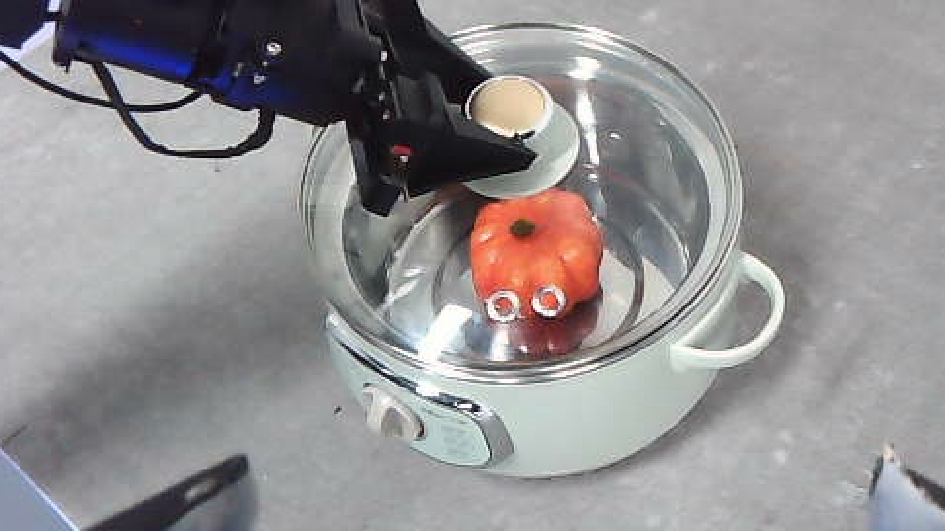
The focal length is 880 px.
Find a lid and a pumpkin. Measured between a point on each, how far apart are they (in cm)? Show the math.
Lid: pixel (592, 176), depth ≈ 57.6 cm
Pumpkin: pixel (534, 246), depth ≈ 49.3 cm
Difference in the image plane ≈ 6.3 cm
Depth difference = 57.6 - 49.3 = 8.3 cm
Total distance = √(difference in the image plane² + depth difference²) = √(6.3² + 8.3²) = 10.4 cm
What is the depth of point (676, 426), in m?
0.546
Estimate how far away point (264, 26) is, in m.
0.357
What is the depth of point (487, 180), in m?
0.446
